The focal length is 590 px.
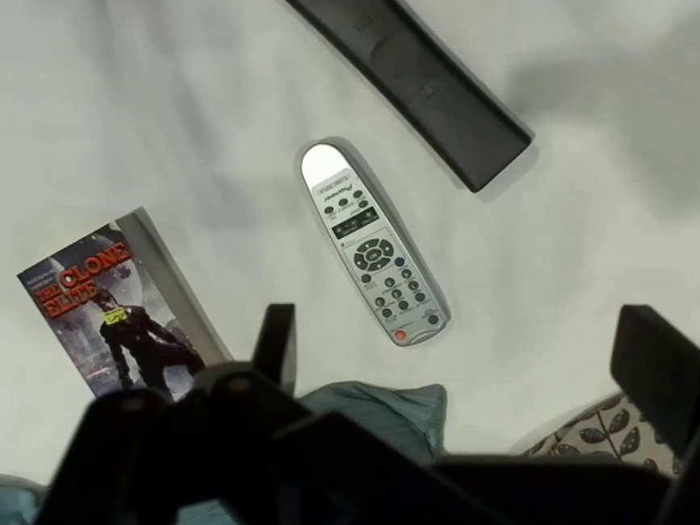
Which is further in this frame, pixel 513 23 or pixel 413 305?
pixel 413 305

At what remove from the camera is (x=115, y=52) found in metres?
0.436

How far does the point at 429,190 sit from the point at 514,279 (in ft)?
0.298

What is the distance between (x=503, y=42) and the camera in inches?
15.61

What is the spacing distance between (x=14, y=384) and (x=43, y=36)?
0.987 feet

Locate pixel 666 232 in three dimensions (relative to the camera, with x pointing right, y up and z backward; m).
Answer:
(0.220, 0.021, -0.416)

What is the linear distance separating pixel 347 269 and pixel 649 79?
23.8 centimetres

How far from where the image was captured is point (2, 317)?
1.675 feet

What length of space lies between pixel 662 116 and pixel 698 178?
4.9 cm

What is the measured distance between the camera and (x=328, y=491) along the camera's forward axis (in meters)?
0.084

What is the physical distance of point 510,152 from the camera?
0.395 m

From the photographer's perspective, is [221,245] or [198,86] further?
[221,245]

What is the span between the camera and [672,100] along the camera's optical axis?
1.291 ft

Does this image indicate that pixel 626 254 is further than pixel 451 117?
Yes

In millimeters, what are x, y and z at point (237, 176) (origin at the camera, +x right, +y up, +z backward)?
(-85, 65, -446)

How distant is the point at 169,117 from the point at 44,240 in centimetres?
15.3

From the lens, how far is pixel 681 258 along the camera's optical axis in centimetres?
41.9

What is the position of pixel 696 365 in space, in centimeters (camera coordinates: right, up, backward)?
(7.3, -2.2, -12.6)

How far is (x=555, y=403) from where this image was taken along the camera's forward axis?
0.459 metres

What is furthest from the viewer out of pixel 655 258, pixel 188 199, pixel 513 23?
pixel 188 199

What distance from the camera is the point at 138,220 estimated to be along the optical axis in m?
0.463

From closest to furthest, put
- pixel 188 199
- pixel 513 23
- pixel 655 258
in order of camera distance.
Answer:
pixel 513 23, pixel 655 258, pixel 188 199

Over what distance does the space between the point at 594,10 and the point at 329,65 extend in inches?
6.94
